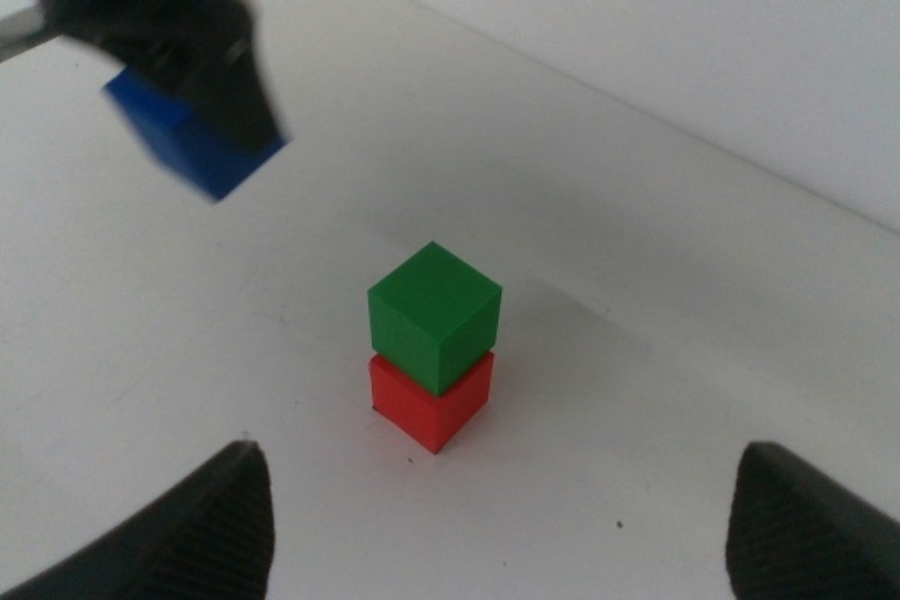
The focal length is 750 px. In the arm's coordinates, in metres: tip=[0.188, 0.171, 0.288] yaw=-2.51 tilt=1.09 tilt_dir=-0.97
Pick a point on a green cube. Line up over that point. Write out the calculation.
Green cube: pixel (435, 299)
Where the gripper would land: below the picture
Gap right in the picture ≈ -0.007 m
Gap up in the picture ≈ 0.191 m
Picture right, in the arm's axes = (cos(yaw), sin(yaw)) = (cos(-2.51), sin(-2.51)) = (-0.807, -0.590)
Picture up, in the arm's axes = (-sin(yaw), cos(yaw)) = (0.590, -0.807)
Move = gap right · picture right + gap up · picture up = -0.007 · (-0.807, -0.590) + 0.191 · (0.590, -0.807) = (0.118, -0.150) m
Goal = tip + move = (0.188, 0.171) + (0.118, -0.150) = (0.306, 0.021) m
Distance to move = √(0.118² + (-0.150)²) = 0.191 m
Lined up before moving (within 0.02 m)? 0.191 ≥ 0.02, so no
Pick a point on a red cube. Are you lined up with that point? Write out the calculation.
Red cube: pixel (432, 415)
Where the gripper would land: below the picture
Gap right in the picture ≈ -0.006 m
Gap up in the picture ≈ 0.168 m
Picture right, in the arm's axes = (cos(yaw), sin(yaw)) = (cos(-2.51), sin(-2.51)) = (-0.807, -0.590)
Picture up, in the arm's axes = (-sin(yaw), cos(yaw)) = (0.590, -0.807)
Move = gap right · picture right + gap up · picture up = -0.006 · (-0.807, -0.590) + 0.168 · (0.590, -0.807) = (0.104, -0.132) m
Goal = tip + move = (0.188, 0.171) + (0.104, -0.132) = (0.292, 0.039) m
Distance to move = √(0.104² + (-0.132)²) = 0.168 m
Lined up (within 0.02 m)? 0.168 ≥ 0.02, so no
